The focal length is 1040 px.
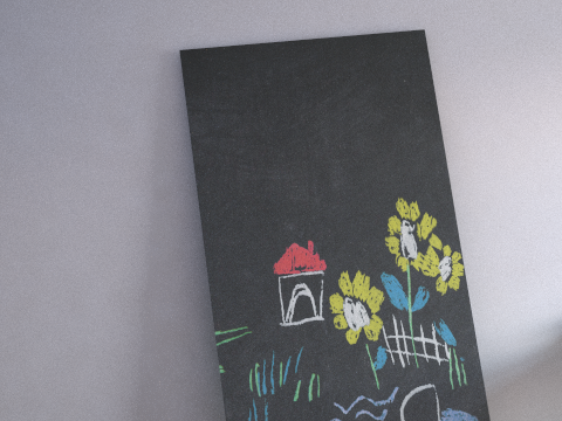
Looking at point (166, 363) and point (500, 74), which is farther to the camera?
point (500, 74)

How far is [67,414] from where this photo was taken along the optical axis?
3.79 meters

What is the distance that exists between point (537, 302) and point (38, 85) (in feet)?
6.81

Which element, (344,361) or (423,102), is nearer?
(344,361)

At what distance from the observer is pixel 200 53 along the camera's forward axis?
3972mm

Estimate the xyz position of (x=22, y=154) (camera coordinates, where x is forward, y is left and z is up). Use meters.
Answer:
(3.89, 0.95, 0.20)

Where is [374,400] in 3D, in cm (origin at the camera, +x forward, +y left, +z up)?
(373, -34, -69)

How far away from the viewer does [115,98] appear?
3.95 m

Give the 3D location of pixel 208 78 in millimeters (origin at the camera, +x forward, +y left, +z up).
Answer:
(3950, 269, 495)

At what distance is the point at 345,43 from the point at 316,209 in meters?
0.67

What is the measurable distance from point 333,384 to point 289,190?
737mm

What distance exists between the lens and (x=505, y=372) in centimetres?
396

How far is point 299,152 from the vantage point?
392 centimetres

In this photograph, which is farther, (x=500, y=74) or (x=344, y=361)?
(x=500, y=74)

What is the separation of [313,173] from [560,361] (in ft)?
4.00

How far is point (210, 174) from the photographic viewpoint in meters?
3.87

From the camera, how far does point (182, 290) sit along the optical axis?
12.7ft

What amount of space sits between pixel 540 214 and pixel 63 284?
72.8 inches

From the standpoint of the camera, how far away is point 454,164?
13.3 ft

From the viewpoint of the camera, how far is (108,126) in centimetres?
394

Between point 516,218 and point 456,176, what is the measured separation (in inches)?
11.6
